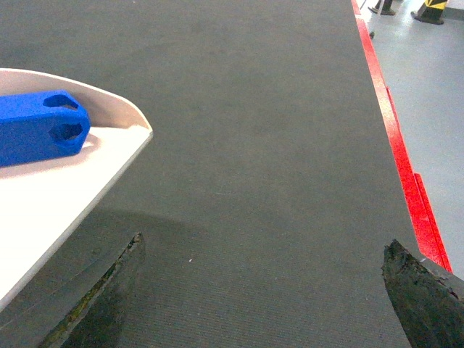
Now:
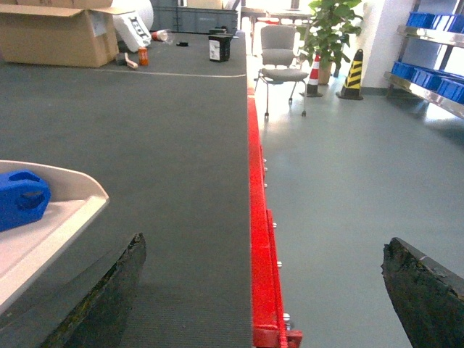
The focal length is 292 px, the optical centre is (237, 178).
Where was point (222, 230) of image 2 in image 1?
[377, 194]
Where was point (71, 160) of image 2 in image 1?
[184, 81]
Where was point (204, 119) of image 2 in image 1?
[314, 42]
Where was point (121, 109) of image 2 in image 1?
[215, 18]
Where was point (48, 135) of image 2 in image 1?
[148, 45]
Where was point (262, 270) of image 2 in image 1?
[431, 248]
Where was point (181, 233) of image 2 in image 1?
[334, 192]
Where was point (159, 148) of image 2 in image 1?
[276, 77]
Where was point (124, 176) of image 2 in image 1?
[248, 110]
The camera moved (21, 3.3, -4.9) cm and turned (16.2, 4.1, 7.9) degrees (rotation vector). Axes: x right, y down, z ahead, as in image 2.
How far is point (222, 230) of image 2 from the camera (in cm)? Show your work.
Match in image 1: (377, 194)
Lens distortion: small
Without the rotation = (377, 194) rotated by (-16.2, -4.1, -7.9) degrees = (365, 259)
Parallax in x = 365 − 222 = 143 px
Pixels from centre = 365 − 237 = 128 px
Depth = (focal length × move right − pixels from centre × move ahead) ÷ parallax = (292 × 21 − 128 × (-4.9)) ÷ 143 = (6132 − (-627.2)) ÷ 143 = 6759.2 ÷ 143 = 47.3 cm
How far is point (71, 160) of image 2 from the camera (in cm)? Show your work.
Match in image 1: (184, 81)
Lens distortion: small
Without the rotation = (184, 81) rotated by (-16.2, -4.1, -7.9) degrees = (158, 175)
Parallax in x = 158 − 71 = 87 px
Pixels from centre = 158 − 237 = -79 px
Depth = (focal length × move right − pixels from centre × move ahead) ÷ parallax = (292 × 21 − (-79) × (-4.9)) ÷ 87 = (6132 − 387.1) ÷ 87 = 5744.9 ÷ 87 = 66.0 cm
